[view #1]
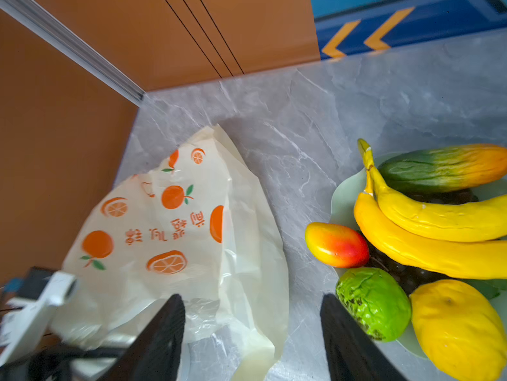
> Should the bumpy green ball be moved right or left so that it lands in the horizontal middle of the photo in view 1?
left
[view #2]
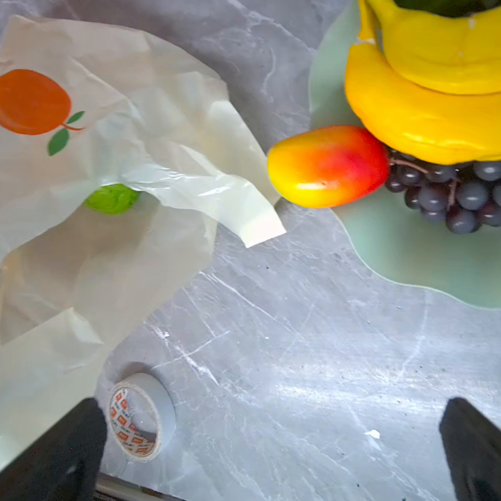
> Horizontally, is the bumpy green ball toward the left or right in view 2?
left
